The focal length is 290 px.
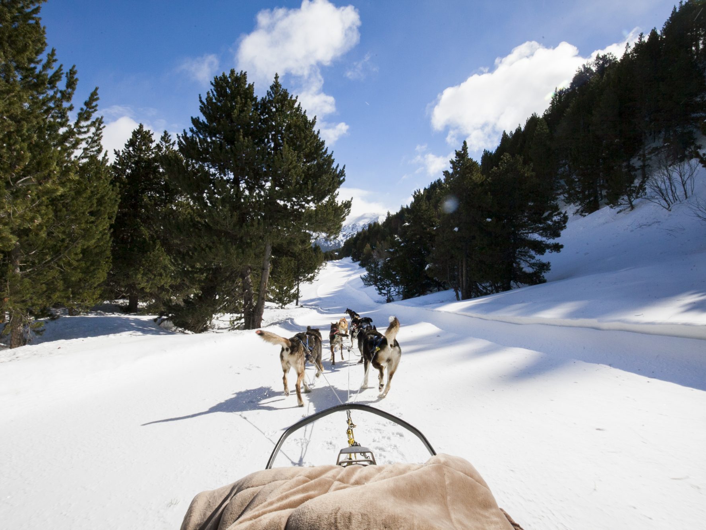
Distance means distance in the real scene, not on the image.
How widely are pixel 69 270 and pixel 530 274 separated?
21084 mm

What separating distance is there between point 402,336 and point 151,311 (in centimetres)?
1297

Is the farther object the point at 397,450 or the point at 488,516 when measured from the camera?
the point at 397,450

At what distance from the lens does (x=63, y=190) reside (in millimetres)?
7398

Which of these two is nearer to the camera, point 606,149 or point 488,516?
point 488,516

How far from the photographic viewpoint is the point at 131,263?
13375 millimetres

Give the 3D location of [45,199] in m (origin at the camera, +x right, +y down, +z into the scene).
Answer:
(-8.42, -1.80, 7.59)

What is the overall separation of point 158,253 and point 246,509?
14895 mm

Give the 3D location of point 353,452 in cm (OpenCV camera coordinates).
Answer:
(0, 104, 164)

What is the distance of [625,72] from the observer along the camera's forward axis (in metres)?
31.9

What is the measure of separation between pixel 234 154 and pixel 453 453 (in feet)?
39.1

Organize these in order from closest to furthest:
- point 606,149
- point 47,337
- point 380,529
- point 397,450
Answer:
1. point 380,529
2. point 397,450
3. point 47,337
4. point 606,149

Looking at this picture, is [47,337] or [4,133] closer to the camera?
[4,133]

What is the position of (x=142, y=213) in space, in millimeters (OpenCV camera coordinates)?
(-10810, -2655, 14444)

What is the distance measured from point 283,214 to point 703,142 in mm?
38122

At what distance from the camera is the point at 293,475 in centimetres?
128

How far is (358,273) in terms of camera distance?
66417mm

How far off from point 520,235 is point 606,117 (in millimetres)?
21642

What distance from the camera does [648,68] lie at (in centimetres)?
2811

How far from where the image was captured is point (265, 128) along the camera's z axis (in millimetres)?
12569

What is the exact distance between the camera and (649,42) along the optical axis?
99.5ft

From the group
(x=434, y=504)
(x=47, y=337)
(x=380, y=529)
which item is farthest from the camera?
(x=47, y=337)

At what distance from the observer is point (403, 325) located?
13.9m
